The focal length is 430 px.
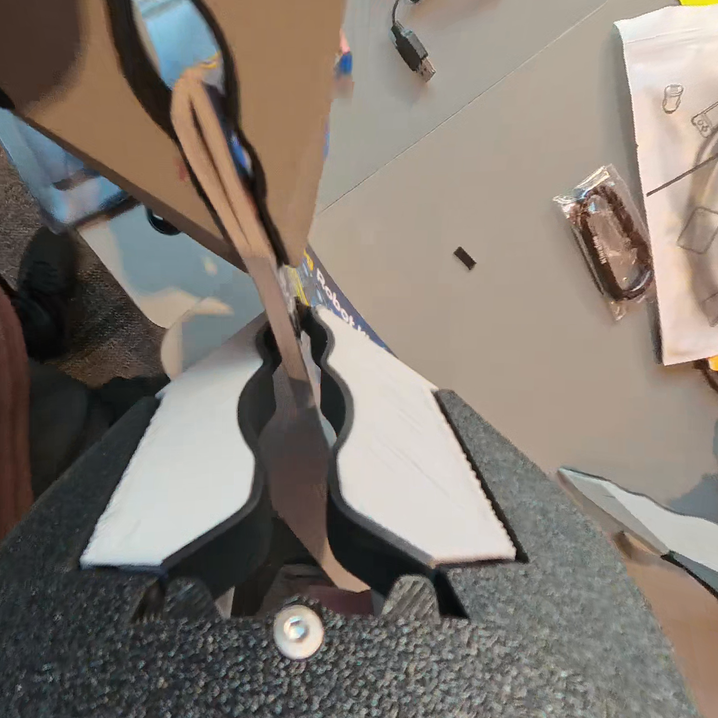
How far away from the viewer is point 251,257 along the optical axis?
0.299 ft

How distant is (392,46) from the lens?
0.34 meters

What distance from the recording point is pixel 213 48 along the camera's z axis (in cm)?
29.8

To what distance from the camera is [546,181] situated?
29.4 cm

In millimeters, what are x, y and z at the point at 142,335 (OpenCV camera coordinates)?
(-497, -55, 919)

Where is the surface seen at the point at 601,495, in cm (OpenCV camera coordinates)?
(14.2, 8.2, 28.5)

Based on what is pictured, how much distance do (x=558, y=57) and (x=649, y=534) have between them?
29.2 cm

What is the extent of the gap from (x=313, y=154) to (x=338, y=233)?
17.5 centimetres

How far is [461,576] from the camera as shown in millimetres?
65

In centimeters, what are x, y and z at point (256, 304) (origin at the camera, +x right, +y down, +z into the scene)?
(-6.3, -3.3, 25.1)

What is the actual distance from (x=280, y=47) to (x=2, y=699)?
0.10 meters

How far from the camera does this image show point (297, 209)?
0.10 m

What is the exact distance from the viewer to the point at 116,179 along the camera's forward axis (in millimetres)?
82

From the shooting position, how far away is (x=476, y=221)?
28.4 centimetres

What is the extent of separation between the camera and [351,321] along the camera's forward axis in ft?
0.75

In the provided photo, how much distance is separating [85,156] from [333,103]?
12.08 inches

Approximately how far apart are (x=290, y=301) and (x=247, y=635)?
78mm
